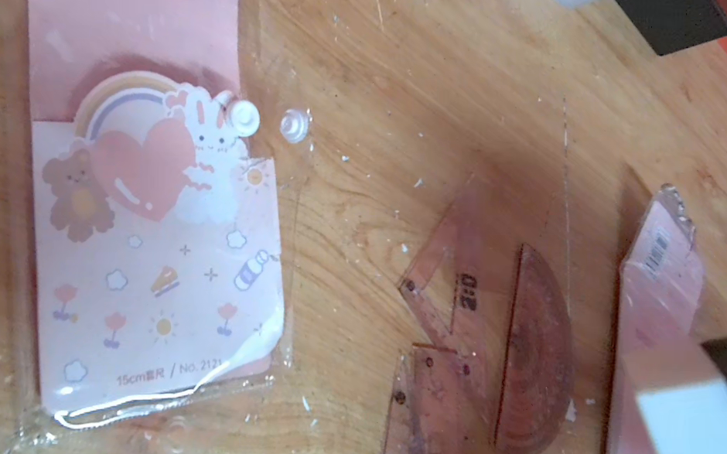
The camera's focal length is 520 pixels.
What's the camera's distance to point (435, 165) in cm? 27.3cm or so.
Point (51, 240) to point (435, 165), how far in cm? About 18.7cm, straight-line.
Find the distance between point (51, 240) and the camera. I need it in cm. The camera is 13.6cm from point (51, 240).
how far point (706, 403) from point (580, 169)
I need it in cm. My estimate is 21.1cm.
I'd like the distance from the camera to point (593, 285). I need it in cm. Close to 36.2cm.
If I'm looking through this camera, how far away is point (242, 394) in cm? It's about 18.2cm away.
